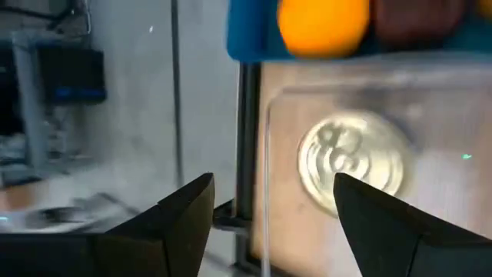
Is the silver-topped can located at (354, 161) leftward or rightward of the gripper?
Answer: For the silver-topped can located at (354, 161), it's right.
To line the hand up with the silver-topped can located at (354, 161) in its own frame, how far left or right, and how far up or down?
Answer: It's 89 millimetres right and 43 millimetres down.
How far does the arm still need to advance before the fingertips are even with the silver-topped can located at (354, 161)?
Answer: Around 117 millimetres forward.
